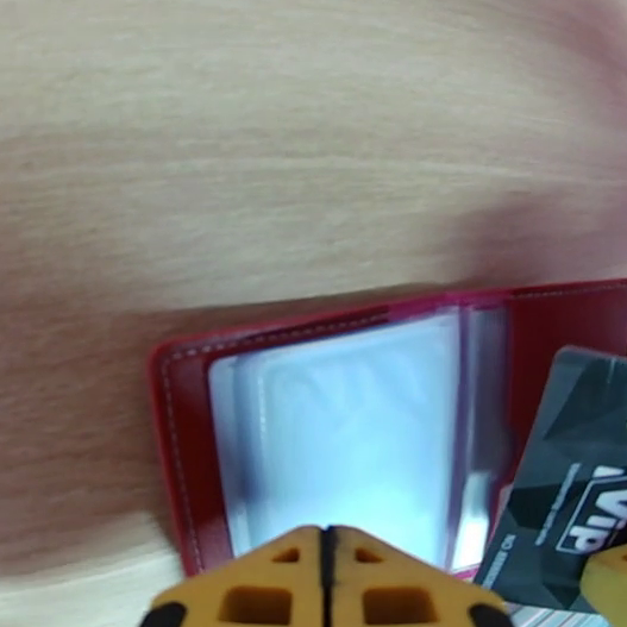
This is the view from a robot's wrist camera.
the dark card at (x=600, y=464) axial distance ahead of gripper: 0.014 metres
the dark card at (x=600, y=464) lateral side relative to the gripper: Right
